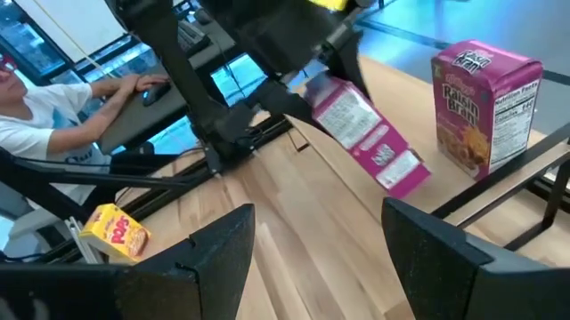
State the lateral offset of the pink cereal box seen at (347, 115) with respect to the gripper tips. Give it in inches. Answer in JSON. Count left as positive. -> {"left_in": -1.5}
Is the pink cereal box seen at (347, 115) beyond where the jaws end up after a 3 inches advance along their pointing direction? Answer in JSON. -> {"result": true}
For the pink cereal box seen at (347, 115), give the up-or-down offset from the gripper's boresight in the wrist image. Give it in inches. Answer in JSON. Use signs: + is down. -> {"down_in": -0.2}
